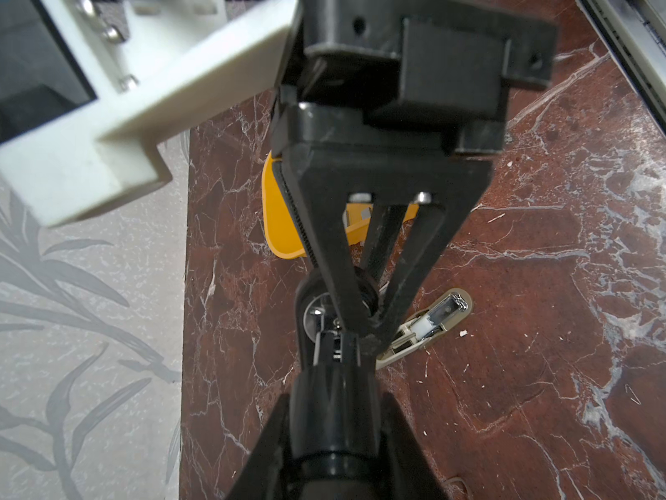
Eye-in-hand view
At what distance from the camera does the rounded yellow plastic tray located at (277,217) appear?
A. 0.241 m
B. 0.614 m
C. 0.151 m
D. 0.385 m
D
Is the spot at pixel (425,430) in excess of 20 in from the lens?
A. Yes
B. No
B
